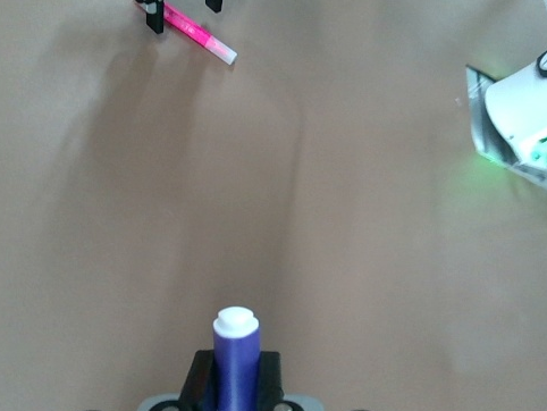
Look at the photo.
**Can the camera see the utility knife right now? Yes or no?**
no

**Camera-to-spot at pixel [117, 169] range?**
about 0.400 metres

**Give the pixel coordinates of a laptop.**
not in the image

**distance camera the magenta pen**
about 0.507 metres

